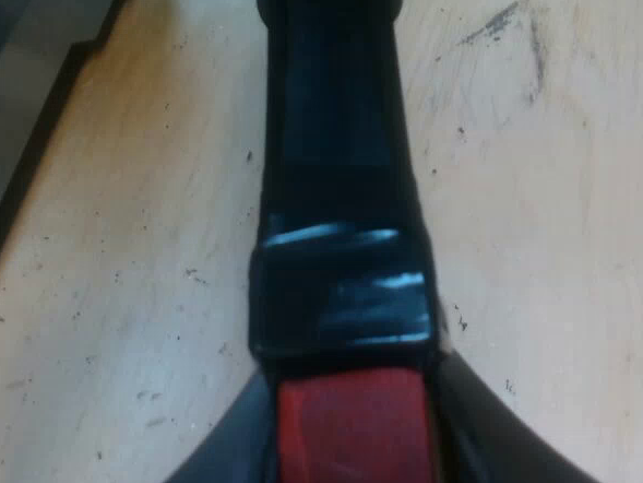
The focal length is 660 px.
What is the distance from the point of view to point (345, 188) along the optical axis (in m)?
0.10

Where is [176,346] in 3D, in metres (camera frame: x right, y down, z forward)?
(-0.052, 0.038, 0.237)

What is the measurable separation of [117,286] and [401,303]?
0.590 feet

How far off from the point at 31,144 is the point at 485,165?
0.17 metres

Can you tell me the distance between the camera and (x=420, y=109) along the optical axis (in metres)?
0.27

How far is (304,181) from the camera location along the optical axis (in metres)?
0.10

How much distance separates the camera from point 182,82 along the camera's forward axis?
279mm

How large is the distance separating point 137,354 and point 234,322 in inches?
1.41

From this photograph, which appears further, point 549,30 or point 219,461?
point 549,30

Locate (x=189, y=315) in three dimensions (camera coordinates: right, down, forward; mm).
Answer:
(-48, 27, 242)

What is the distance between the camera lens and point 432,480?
0.09 meters

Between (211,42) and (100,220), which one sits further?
(211,42)

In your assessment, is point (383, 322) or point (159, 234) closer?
point (383, 322)

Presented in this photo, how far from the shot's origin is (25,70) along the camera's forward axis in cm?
23.6

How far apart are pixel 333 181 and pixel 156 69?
0.21m

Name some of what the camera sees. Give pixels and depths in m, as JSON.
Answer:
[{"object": "dark handle", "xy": [336, 137], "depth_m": 0.101}]

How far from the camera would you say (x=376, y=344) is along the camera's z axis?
0.09 metres

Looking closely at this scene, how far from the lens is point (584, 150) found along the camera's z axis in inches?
10.26
